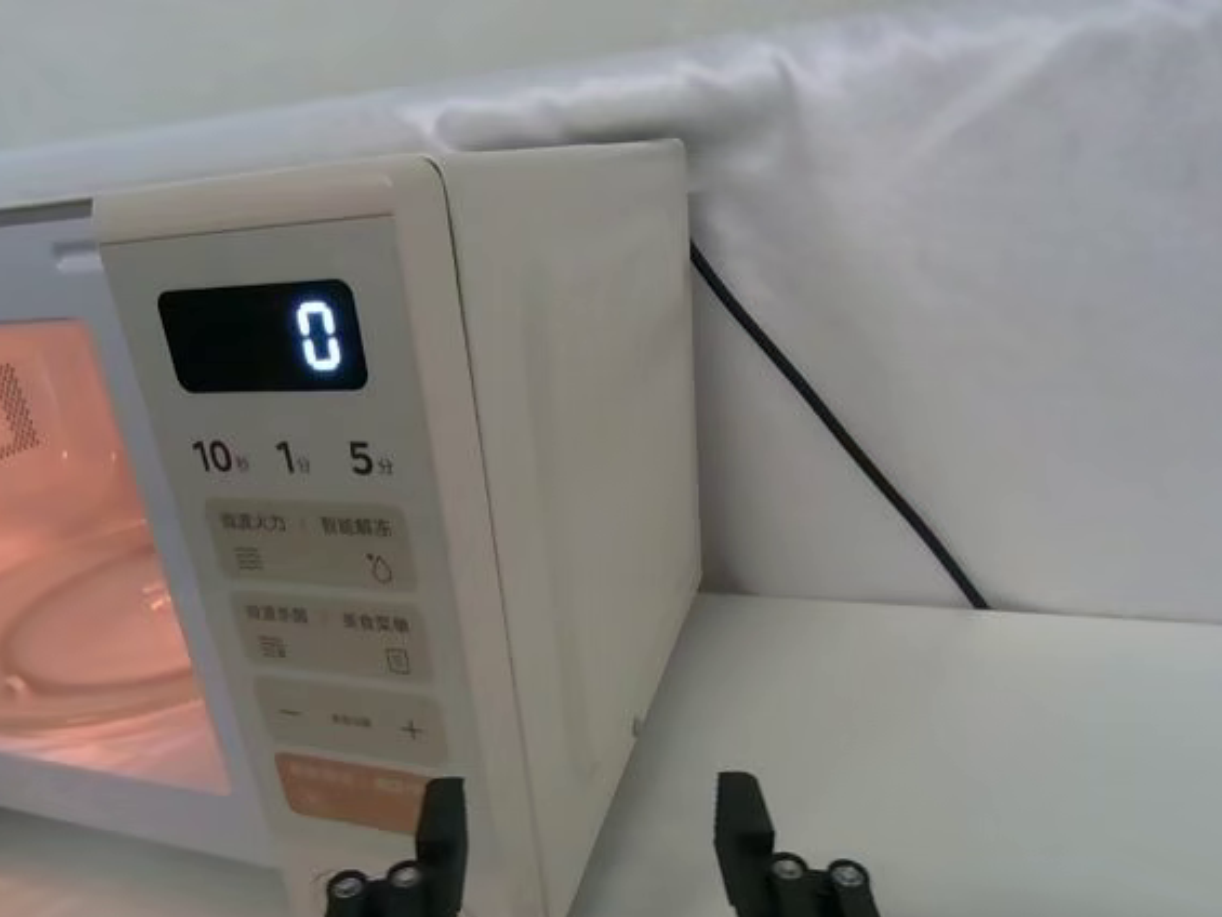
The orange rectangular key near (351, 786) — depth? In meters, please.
approx. 0.241m

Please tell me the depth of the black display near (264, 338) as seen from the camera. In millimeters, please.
approx. 190mm

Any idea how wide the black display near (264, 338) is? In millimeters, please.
approx. 24mm

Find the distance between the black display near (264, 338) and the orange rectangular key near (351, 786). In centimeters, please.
approx. 12.7cm

